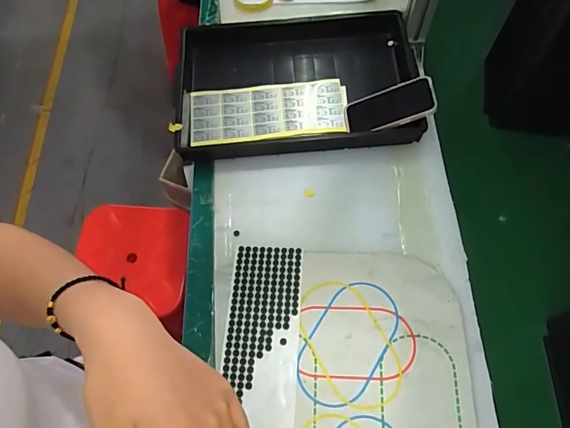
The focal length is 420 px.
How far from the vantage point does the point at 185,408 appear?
228mm

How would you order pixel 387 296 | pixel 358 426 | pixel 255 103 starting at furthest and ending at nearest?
pixel 255 103 > pixel 387 296 > pixel 358 426

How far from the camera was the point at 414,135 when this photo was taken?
2.370 feet

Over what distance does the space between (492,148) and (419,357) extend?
44.2 cm

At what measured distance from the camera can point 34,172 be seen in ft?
5.582

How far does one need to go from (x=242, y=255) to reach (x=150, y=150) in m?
1.203

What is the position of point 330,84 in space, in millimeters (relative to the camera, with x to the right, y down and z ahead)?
(84, -238, 807)

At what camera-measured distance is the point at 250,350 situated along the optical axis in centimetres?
59.9

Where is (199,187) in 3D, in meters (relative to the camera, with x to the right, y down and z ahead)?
(-0.146, -0.043, 0.732)

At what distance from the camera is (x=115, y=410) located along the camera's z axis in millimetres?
220

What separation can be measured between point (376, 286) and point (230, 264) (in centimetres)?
22.9

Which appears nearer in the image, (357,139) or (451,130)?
(357,139)

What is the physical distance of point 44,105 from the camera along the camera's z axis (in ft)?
5.974

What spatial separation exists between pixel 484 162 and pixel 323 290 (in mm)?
432

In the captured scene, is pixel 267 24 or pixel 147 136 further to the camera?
pixel 147 136

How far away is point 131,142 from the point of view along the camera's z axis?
68.92 inches

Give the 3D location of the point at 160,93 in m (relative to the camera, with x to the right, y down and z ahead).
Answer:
(-0.611, -0.583, 2.130)

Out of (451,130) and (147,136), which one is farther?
(147,136)

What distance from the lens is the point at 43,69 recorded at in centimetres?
188.9

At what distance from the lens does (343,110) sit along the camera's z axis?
77.8 cm

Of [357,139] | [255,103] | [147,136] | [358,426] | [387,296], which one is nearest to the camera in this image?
[358,426]

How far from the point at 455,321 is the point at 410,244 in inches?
5.23

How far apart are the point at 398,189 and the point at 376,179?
0.040m
